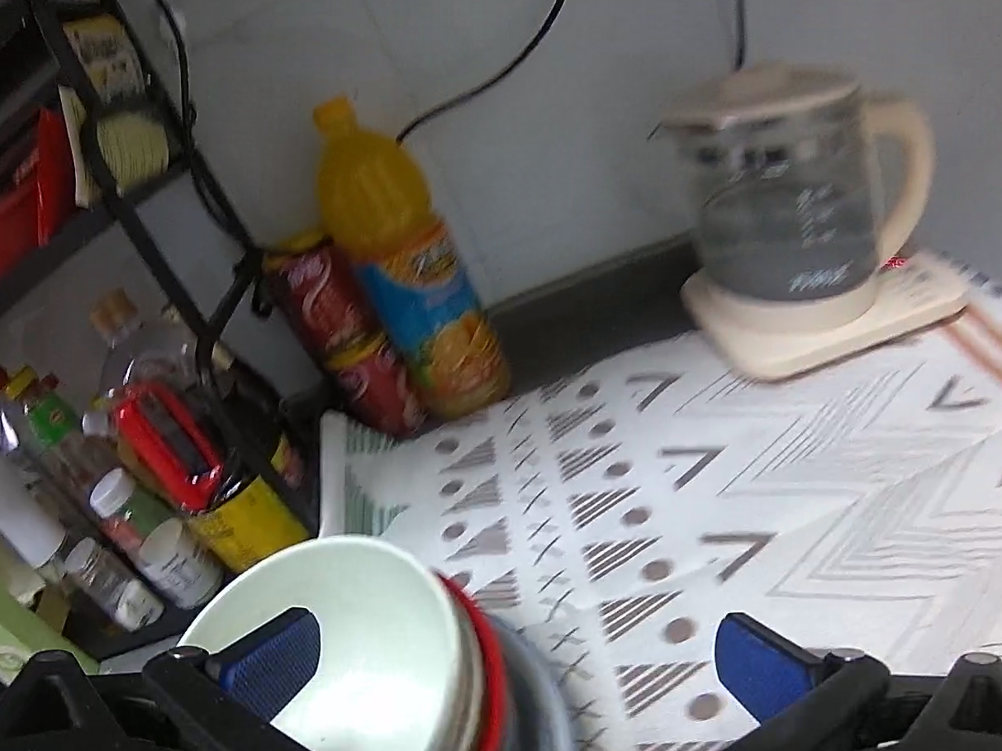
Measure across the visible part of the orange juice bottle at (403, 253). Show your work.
Real size: about 7.6 cm
Edge pixels: (358, 276), (447, 232)
Size in the image = sqrt((447 - 358)^2 + (276 - 232)^2) = 99 px
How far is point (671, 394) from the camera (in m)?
0.455
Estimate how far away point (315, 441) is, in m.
0.479
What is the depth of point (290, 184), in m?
0.465
